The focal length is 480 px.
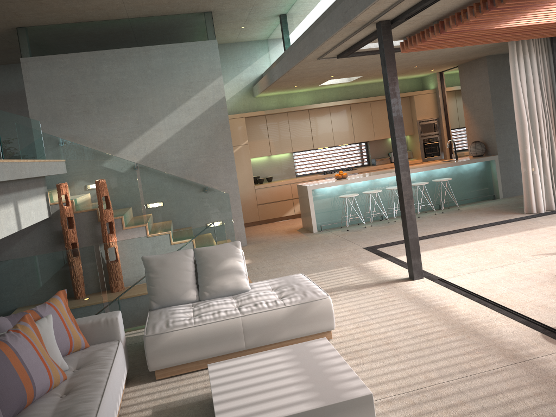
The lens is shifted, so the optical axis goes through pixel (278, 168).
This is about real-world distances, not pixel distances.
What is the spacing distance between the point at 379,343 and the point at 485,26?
3.84 m

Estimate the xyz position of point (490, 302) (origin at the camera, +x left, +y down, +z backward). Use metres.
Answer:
(-2.00, 1.26, -4.51)

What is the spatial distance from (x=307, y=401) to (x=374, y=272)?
133 inches

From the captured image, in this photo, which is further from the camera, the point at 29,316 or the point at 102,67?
the point at 102,67

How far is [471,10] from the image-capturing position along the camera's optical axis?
505 centimetres

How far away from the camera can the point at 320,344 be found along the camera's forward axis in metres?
3.53

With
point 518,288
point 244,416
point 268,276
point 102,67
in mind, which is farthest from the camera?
point 102,67

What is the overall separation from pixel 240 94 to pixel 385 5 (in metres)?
7.01

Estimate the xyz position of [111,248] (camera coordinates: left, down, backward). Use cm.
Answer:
(175, 85, -506)

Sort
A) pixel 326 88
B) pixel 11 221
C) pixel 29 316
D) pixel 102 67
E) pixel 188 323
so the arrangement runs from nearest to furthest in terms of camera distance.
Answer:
pixel 29 316, pixel 188 323, pixel 11 221, pixel 102 67, pixel 326 88

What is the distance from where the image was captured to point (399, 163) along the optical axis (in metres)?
5.40

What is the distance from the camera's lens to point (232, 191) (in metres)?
8.77

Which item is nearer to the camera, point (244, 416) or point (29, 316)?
point (244, 416)

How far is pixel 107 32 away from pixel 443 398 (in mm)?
7618

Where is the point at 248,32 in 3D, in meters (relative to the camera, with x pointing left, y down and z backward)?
(0.64, -3.00, -10.64)

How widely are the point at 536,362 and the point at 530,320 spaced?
0.74 m

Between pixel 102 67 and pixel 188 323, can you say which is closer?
pixel 188 323

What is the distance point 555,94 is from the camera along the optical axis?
8084 millimetres

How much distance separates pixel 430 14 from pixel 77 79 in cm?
585

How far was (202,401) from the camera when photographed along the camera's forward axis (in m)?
3.44

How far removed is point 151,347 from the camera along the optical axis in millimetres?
3806

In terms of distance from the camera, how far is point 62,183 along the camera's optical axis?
6705 millimetres

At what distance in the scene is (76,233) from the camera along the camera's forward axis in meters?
6.76
